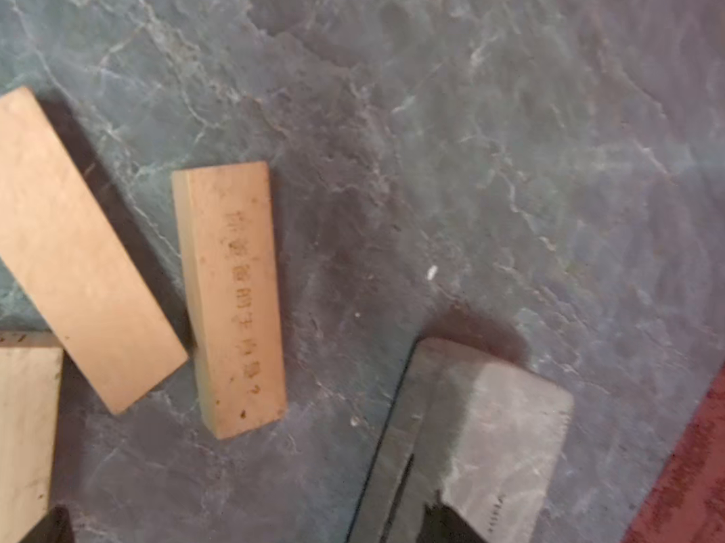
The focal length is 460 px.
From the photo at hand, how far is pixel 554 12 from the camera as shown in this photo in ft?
0.748

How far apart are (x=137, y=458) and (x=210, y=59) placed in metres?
0.114

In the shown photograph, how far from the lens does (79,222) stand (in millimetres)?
96

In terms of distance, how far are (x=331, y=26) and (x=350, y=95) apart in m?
0.022

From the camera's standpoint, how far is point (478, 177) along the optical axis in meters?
0.212

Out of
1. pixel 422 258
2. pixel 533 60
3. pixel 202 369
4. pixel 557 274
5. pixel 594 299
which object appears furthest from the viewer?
pixel 594 299

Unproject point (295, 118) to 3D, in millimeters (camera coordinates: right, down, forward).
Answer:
(-23, -47, 149)

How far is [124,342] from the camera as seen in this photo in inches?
4.22

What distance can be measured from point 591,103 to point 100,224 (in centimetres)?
24.0

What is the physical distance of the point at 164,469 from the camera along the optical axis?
0.438ft

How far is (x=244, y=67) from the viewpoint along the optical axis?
13.5cm

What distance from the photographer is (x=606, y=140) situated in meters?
0.271

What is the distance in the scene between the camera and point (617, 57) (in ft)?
0.872

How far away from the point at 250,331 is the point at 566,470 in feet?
0.776

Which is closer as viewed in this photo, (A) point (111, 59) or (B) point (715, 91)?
(A) point (111, 59)

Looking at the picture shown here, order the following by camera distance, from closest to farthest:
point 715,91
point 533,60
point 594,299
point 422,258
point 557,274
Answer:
point 422,258, point 533,60, point 557,274, point 594,299, point 715,91

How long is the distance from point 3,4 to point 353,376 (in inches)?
6.08

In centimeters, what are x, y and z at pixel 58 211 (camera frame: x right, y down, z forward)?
(-7.0, -1.3, 9.3)

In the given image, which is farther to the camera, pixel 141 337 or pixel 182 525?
pixel 182 525

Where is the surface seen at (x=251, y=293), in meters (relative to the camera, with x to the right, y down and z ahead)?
(-0.033, 0.006, 0.131)

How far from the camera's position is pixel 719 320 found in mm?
401

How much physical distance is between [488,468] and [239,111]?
146mm
